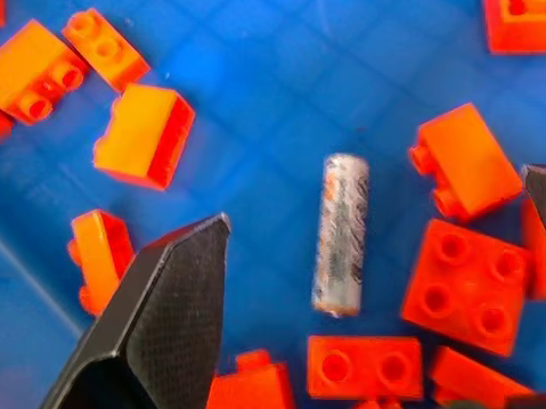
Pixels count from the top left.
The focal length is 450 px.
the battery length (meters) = 0.048
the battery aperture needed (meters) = 0.013
